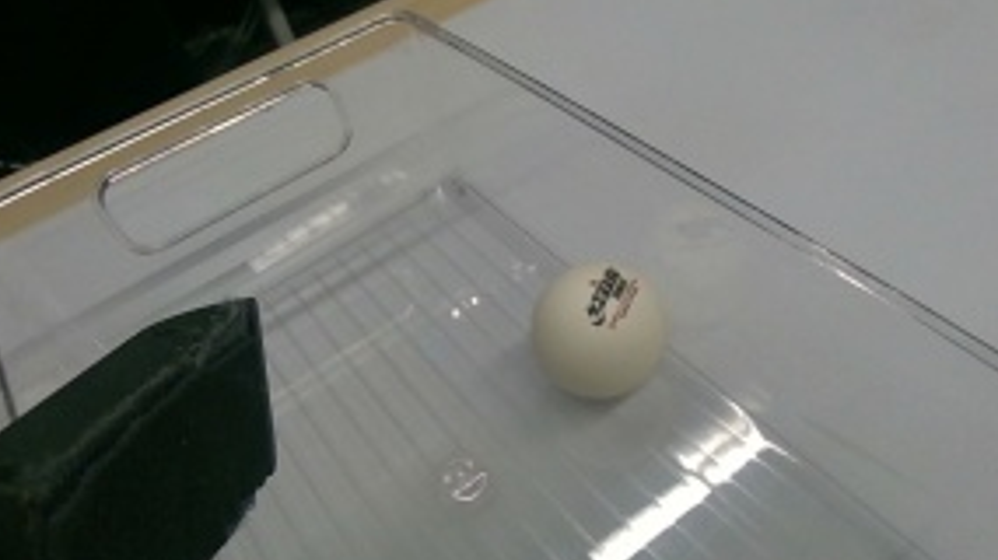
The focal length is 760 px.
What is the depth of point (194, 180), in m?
0.35
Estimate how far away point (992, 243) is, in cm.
26.6
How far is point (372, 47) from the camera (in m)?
0.43
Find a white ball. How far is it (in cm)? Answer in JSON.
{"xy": [597, 330], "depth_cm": 21.8}
